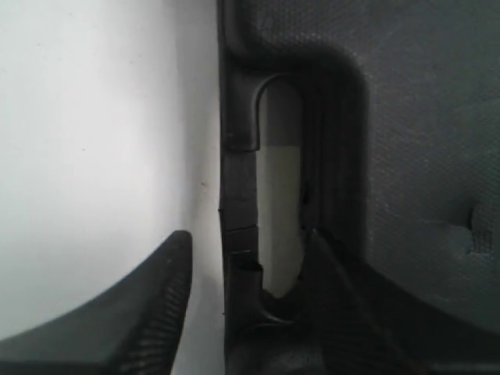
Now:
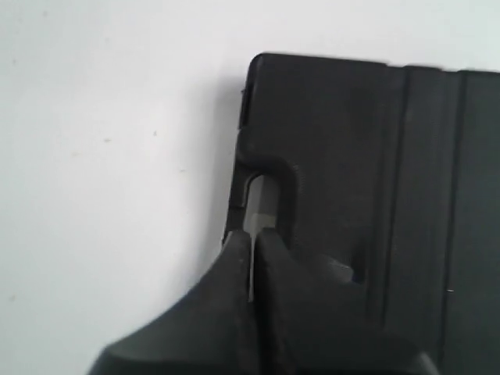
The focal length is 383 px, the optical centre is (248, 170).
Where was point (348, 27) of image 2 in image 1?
out of view
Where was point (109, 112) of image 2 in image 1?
out of view
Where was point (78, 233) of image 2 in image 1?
out of view
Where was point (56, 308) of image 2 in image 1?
out of view
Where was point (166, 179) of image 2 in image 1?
out of view
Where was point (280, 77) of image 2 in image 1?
out of view
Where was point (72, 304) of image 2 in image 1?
out of view
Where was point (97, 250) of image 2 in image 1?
out of view
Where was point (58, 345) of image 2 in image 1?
out of view
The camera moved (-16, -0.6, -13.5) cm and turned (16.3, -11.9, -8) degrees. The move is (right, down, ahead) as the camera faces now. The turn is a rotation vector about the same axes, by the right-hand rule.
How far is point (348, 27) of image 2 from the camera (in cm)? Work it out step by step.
In image 1: out of view, so can't triangulate
Depth: about 33.6 cm
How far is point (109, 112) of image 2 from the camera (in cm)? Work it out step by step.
In image 1: out of view, so can't triangulate
Depth: about 34.3 cm
